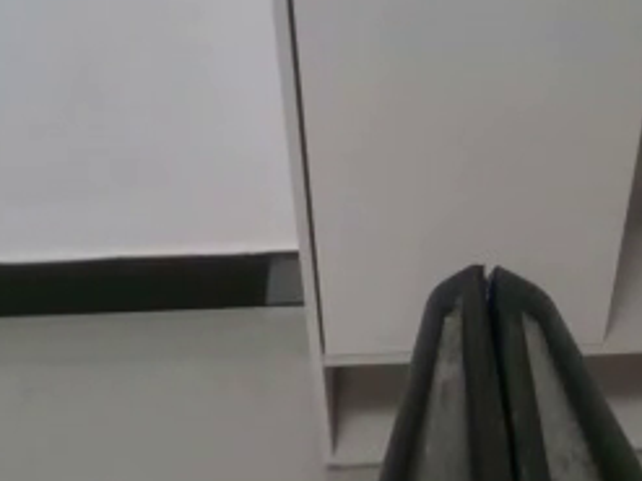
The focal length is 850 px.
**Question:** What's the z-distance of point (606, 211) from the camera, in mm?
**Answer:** 576 mm

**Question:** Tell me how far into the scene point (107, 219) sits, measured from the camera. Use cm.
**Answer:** 87.7 cm

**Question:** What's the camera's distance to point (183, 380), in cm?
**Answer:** 84.0 cm

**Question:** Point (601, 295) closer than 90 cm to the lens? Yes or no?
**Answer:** yes

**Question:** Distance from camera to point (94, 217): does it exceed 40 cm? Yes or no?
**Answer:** yes

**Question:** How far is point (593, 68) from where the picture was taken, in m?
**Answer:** 0.520 m

